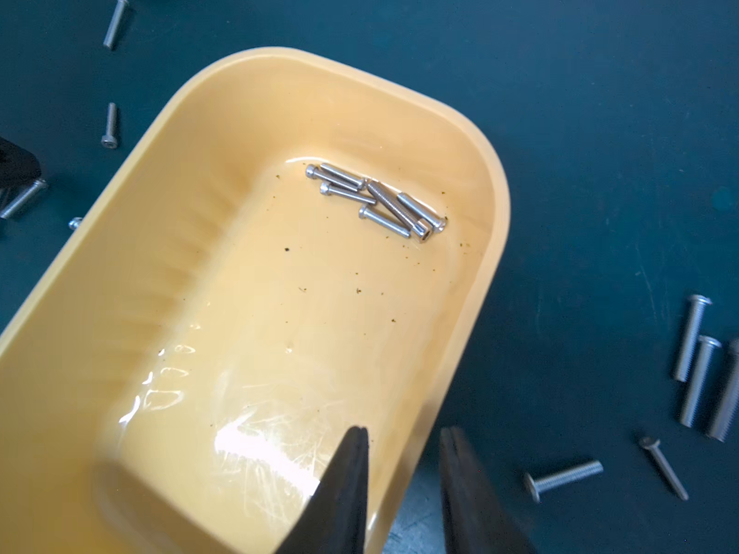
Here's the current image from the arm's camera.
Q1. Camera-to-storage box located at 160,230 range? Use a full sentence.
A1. Along the camera's viewing axis, the storage box located at 160,230 is 16.6 cm out.

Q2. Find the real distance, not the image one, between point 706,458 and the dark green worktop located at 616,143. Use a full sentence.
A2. Measured in 3D, the distance from point 706,458 to the dark green worktop located at 616,143 is 17.0 cm.

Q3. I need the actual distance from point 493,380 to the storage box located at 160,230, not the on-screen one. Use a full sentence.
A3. The storage box located at 160,230 lies at a distance from point 493,380 of about 18.9 cm.

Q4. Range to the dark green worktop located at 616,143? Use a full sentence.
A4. From the lens, the dark green worktop located at 616,143 is about 18.9 cm away.

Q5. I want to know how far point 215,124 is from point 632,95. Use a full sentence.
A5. In the real scene, point 215,124 and point 632,95 are separated by 26.2 cm, point to point.

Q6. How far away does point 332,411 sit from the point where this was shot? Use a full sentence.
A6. From the lens, point 332,411 is about 17.3 cm away.

